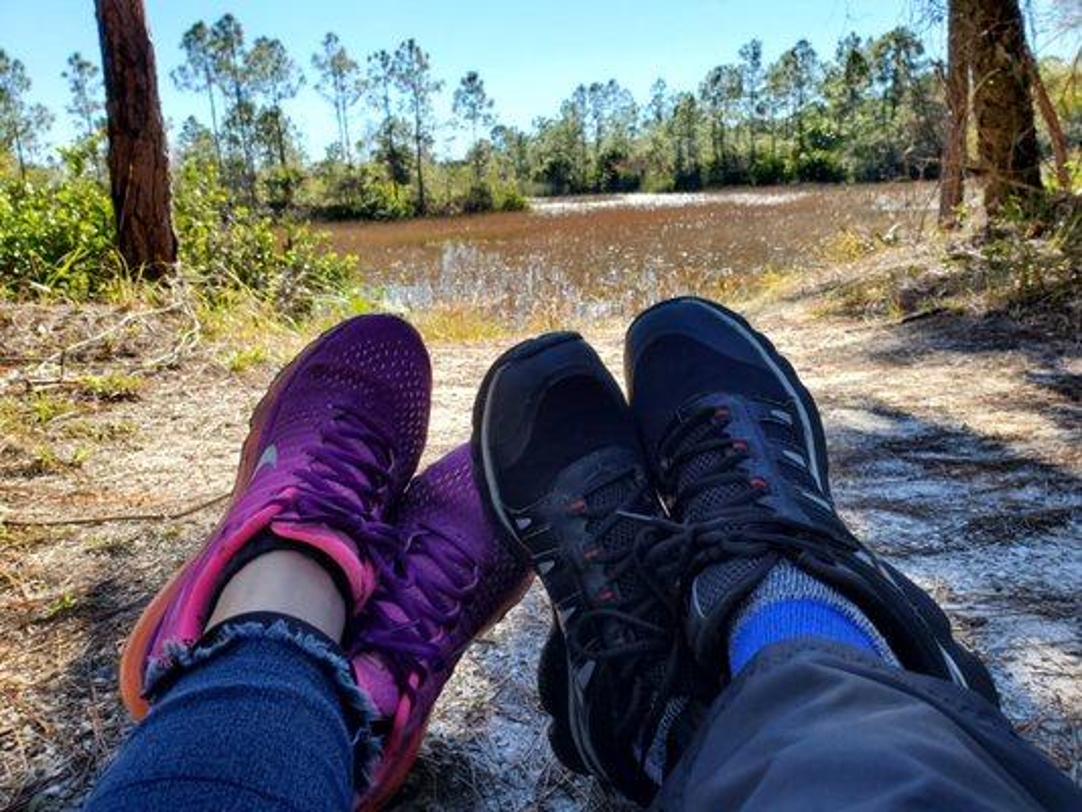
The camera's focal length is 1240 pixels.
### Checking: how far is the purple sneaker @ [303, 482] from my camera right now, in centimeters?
~69.5 centimeters

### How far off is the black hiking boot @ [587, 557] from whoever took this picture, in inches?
~26.2 inches

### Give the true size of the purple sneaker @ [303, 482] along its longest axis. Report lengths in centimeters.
~28.6 centimeters

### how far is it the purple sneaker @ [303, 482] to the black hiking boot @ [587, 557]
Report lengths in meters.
~0.166 meters

